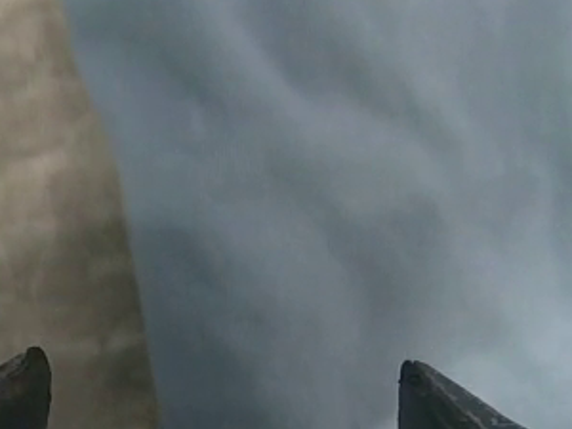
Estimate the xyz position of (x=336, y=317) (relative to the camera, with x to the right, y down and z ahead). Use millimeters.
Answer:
(12, 25, 180)

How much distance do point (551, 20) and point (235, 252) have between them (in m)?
0.091

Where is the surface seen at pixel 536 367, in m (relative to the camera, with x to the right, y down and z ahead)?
(0.069, 0.042, 0.205)

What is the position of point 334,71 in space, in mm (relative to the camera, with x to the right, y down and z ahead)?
(10, -30, 163)

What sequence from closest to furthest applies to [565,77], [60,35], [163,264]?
1. [60,35]
2. [163,264]
3. [565,77]

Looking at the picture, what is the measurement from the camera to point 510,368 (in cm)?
20.3

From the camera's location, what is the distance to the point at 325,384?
0.178 m

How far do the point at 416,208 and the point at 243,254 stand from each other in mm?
44

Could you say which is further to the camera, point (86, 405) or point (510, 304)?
point (510, 304)

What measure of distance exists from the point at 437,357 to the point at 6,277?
0.110 meters

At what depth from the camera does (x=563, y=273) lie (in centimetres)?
20.3

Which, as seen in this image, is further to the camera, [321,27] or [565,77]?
[565,77]

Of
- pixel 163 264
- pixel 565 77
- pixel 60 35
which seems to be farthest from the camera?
pixel 565 77

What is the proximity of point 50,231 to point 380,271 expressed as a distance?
78 millimetres

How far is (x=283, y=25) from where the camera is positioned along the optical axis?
0.155 m

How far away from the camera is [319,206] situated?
0.560ft

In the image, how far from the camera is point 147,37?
0.146m

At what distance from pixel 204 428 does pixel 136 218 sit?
0.165ft

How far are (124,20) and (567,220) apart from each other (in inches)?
4.85

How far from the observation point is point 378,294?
0.601 ft

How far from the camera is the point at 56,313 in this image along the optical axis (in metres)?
0.155

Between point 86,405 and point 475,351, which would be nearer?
point 86,405

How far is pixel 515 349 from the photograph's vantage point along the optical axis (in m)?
0.204
